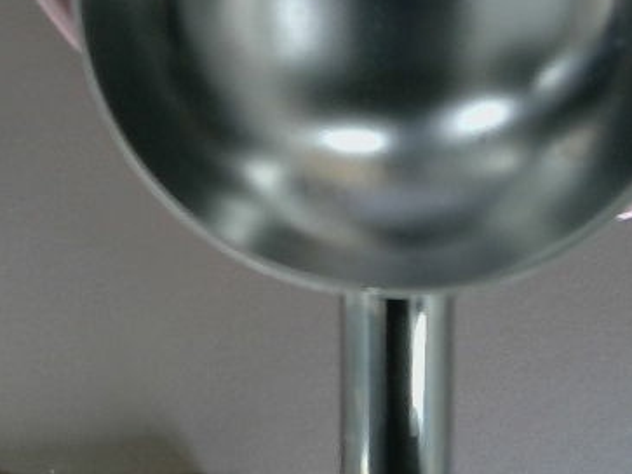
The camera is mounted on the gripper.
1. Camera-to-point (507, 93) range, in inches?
5.1 in
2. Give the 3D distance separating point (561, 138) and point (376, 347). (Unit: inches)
1.7 in
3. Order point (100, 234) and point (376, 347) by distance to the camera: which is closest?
point (376, 347)
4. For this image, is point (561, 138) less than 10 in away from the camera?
yes
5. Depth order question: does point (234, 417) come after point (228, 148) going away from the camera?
yes
